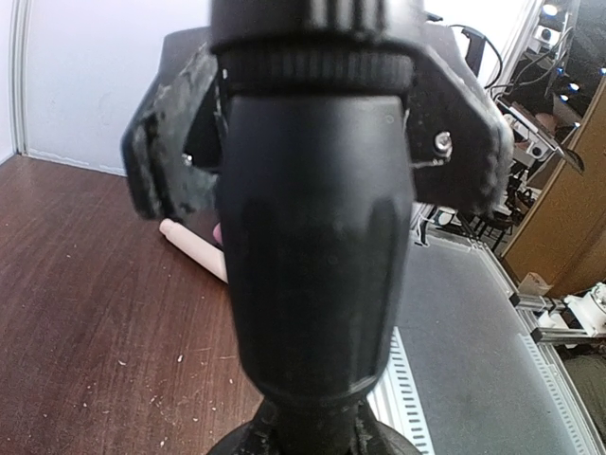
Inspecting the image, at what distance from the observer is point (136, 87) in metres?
0.53

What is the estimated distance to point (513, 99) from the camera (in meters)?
0.57

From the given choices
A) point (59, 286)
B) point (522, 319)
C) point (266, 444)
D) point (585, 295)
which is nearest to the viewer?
point (266, 444)

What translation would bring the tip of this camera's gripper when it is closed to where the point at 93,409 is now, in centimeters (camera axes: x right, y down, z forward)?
(-22.3, 12.2, 14.7)

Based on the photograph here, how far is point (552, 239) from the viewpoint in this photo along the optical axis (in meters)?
2.18

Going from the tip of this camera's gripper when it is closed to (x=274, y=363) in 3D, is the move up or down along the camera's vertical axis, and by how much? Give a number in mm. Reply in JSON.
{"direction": "up", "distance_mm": 30}

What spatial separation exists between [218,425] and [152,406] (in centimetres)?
7.2

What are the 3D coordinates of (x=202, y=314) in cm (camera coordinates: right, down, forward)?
(-14.2, 10.0, 39.1)

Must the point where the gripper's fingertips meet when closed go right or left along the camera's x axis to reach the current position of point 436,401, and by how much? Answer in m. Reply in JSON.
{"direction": "right", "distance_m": 0.175}

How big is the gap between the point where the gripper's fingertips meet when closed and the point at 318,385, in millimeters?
47

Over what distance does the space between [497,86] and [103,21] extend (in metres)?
0.82

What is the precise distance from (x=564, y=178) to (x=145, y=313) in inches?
117.17

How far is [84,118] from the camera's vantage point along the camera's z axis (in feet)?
1.77

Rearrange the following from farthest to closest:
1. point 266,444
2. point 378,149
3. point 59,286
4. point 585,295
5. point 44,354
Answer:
point 585,295, point 59,286, point 44,354, point 266,444, point 378,149

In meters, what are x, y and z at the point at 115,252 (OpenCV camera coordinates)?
(-0.292, 0.023, 0.414)

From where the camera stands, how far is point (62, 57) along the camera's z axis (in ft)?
1.48

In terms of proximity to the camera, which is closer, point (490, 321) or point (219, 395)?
point (219, 395)

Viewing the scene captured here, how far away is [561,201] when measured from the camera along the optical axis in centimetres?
211.9

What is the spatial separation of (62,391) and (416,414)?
0.42 metres

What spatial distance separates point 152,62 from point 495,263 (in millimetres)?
971

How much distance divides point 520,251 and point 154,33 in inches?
120.67

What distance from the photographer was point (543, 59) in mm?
486

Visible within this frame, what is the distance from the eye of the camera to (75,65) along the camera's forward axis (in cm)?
47.0

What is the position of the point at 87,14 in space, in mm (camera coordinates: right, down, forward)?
(-440, -438, 414)

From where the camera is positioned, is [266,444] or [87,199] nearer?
[266,444]

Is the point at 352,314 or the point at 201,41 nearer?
the point at 352,314

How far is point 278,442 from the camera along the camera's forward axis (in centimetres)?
7.2
